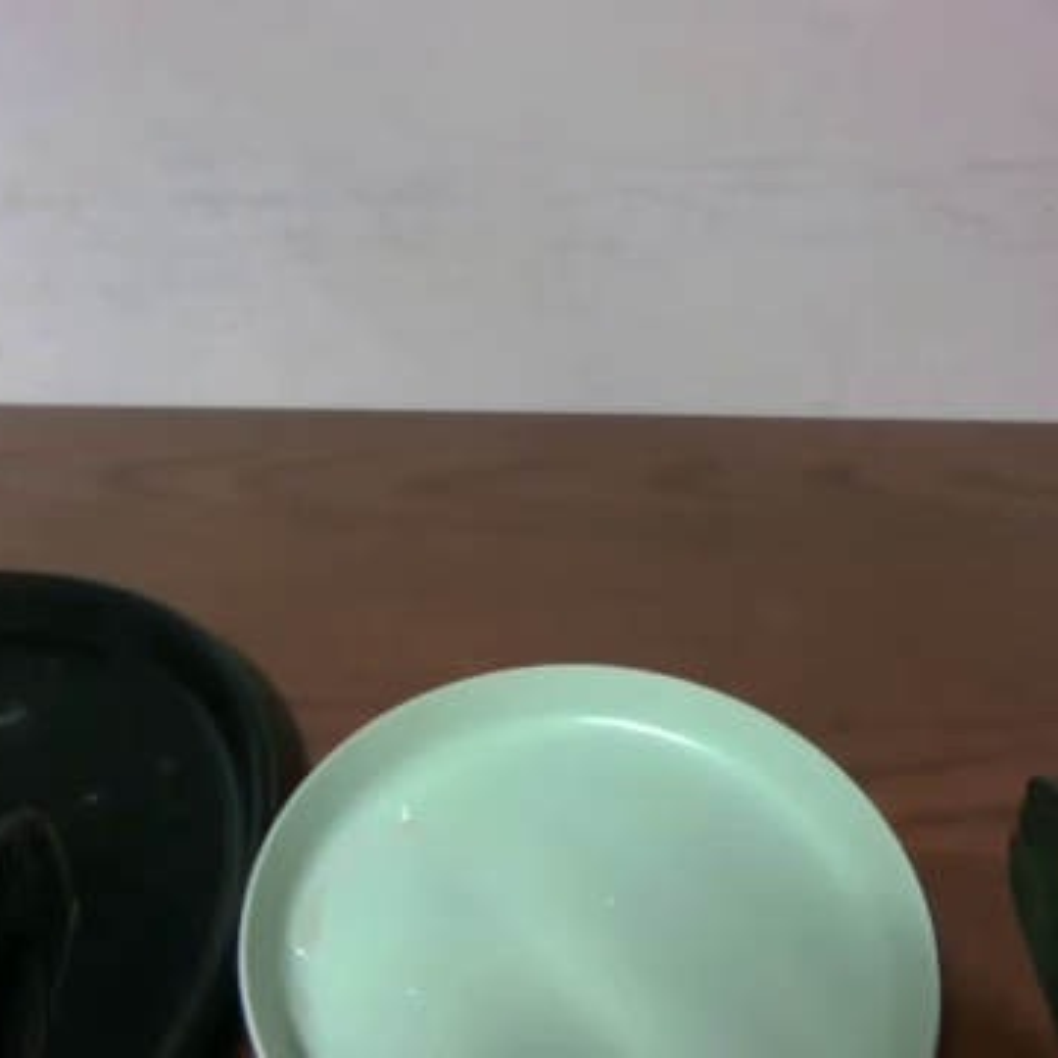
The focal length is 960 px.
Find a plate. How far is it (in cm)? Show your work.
Pixel: (583, 871)
Edges: (257, 862), (906, 862)
Size in pixels = 906 - 257 = 649 px
Actual size ~ 18.6 cm
Distance = focal length * actual size / size in pixels = 960 * 18.6 / 649 = 27.5 cm
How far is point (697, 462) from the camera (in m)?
0.560
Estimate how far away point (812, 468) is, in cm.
54.7
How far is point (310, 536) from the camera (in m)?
0.499
